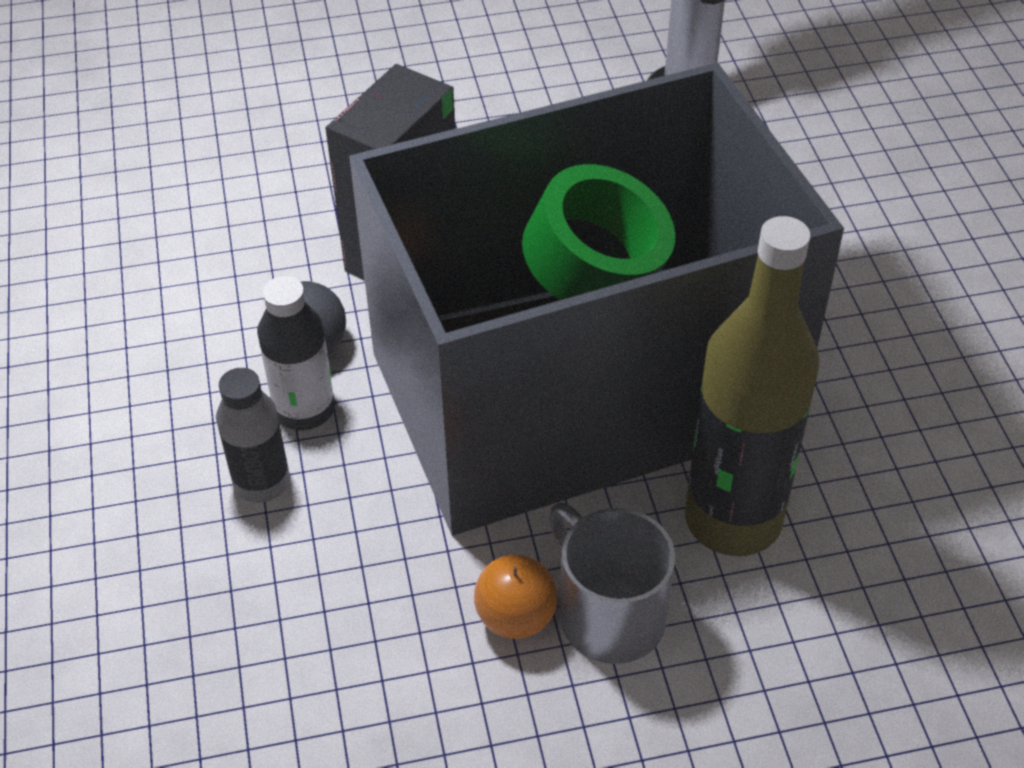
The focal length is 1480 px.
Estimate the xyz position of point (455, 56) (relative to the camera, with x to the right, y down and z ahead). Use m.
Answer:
(-0.058, -0.336, 1.516)

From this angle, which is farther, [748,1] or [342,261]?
[748,1]

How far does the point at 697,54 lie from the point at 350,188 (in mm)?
366

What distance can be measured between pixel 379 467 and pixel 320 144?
39.9 cm

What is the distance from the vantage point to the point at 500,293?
4.084 ft

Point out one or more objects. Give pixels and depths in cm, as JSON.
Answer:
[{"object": "mug", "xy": [616, 570], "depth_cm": 110.3}, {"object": "bottle", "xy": [295, 356], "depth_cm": 113.2}]

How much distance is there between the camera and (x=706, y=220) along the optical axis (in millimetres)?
1245

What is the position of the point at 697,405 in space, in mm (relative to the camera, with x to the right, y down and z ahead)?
(141, 16, 1125)

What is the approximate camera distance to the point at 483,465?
1080 mm

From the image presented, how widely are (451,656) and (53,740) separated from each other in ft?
0.925

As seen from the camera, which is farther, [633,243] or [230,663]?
[633,243]

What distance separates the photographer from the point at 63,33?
154.7cm

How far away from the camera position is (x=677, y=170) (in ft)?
3.984

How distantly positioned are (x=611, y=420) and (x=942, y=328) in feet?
1.142

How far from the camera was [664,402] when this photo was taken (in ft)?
3.629

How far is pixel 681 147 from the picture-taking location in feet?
3.925

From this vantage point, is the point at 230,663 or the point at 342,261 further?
the point at 342,261

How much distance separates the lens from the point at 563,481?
1.134 m
